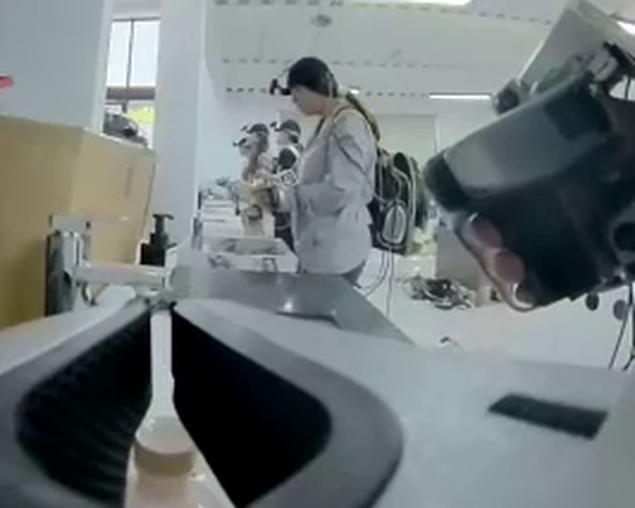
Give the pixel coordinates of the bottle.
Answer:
(175,494)

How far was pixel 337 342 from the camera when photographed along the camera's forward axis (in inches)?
3.81

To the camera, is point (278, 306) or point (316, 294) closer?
point (278, 306)

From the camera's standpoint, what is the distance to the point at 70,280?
36.6 cm

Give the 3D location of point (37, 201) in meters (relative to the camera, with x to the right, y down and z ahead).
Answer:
(-0.364, -0.049, 0.380)

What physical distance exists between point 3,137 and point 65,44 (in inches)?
28.49

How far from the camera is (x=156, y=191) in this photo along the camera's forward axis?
5.629 feet

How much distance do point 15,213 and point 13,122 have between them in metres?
0.132

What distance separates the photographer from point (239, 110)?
474.0 centimetres

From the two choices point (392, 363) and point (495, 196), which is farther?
point (495, 196)

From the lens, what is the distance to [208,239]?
1583 mm

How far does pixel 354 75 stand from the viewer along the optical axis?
4.674 meters

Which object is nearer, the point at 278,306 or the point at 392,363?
the point at 392,363

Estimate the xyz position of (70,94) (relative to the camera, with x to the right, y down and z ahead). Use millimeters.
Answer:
(-715, -453, 815)

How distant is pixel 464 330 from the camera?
340.0cm

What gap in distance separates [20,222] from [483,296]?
164.15 inches

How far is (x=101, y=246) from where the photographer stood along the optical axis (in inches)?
21.45

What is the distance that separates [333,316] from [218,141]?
454.4 cm
